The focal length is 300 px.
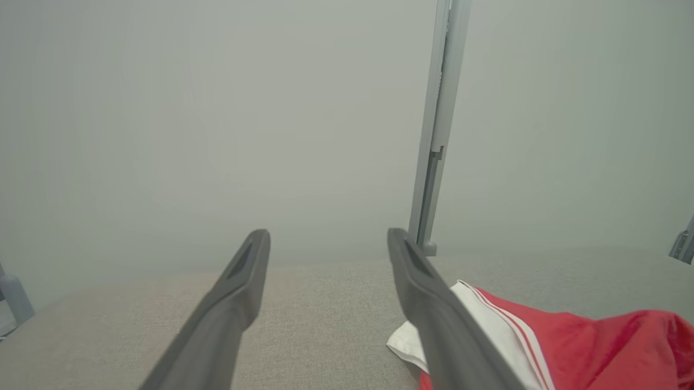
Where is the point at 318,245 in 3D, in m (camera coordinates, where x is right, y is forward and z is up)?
(-0.072, 0.756, -0.131)

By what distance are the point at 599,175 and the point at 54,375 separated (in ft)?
3.956

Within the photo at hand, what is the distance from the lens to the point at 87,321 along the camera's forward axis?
0.327 m

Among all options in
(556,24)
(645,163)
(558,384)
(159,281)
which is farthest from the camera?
(645,163)

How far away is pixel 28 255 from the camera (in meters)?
0.596

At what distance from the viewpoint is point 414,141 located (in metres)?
0.726

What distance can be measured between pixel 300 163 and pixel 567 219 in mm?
811

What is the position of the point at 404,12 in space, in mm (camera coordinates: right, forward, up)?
(118, 634, 374)

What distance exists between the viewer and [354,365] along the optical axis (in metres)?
0.273

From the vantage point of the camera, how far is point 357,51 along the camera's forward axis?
2.089ft

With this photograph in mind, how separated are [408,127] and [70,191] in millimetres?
752

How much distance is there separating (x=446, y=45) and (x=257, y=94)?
0.426 metres

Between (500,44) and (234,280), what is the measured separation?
0.807 m

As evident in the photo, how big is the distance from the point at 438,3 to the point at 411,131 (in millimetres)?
264

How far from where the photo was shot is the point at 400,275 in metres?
0.089

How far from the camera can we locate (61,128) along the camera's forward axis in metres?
0.546

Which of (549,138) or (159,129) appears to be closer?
(159,129)

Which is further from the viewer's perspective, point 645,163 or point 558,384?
point 645,163

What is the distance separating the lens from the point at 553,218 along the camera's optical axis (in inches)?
34.85

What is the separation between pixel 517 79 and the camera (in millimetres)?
727

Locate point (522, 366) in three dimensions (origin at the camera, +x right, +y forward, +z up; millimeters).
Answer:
(143, 233, -141)

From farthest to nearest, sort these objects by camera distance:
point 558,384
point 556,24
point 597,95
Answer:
point 597,95, point 556,24, point 558,384

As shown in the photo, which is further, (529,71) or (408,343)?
(529,71)
